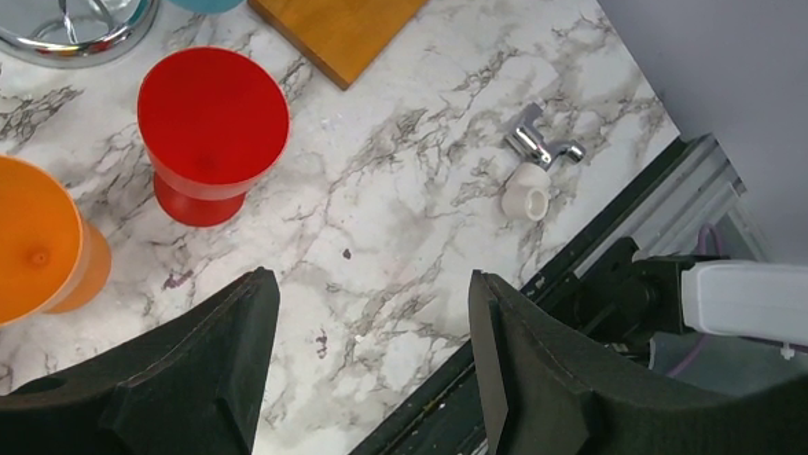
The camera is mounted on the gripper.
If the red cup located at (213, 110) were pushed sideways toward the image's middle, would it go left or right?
right
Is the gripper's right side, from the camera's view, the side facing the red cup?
no
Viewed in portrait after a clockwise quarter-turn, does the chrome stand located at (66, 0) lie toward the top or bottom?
top
